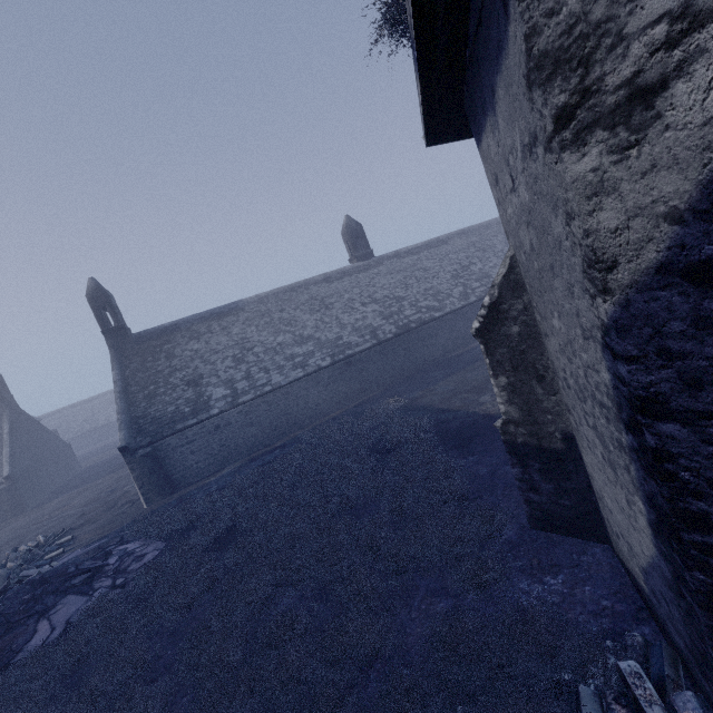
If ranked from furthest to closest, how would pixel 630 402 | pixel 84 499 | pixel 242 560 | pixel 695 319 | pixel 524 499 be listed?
pixel 84 499 > pixel 242 560 > pixel 524 499 > pixel 630 402 > pixel 695 319

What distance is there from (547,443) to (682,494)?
3538 mm

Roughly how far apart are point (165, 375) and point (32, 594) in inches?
464

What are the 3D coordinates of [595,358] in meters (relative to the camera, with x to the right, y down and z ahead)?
(2.20, 0.02, 3.29)

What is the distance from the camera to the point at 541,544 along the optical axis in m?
6.45

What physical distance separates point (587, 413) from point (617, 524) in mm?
1751

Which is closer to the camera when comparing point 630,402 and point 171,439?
point 630,402

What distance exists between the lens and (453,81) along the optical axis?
14.2 feet

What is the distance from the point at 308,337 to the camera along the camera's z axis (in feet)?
76.6

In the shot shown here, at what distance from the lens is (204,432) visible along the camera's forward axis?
62.0 ft

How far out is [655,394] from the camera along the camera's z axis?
2.54m

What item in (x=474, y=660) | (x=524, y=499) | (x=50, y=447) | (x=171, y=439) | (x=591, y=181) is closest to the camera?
(x=591, y=181)

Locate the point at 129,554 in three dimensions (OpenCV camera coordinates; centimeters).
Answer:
(-784, 684, 1234)

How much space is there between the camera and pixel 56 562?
1394 cm

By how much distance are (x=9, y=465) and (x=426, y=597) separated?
120ft

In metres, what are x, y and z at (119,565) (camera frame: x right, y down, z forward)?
(-7.91, 6.98, 11.91)

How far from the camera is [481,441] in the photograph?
11.1m

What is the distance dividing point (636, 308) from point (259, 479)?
14.0 m

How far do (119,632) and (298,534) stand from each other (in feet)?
14.1

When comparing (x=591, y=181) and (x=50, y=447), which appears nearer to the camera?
(x=591, y=181)

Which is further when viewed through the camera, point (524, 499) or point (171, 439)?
point (171, 439)

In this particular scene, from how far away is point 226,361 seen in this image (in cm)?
2170

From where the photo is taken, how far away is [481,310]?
602 cm
